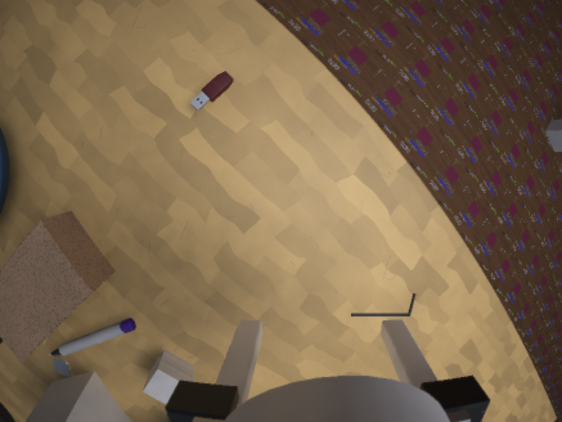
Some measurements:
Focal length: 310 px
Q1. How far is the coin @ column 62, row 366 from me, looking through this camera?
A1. About 214 millimeters.

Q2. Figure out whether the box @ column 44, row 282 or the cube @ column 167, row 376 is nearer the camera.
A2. The box.

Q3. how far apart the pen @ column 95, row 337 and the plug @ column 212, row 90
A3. About 214 millimeters.

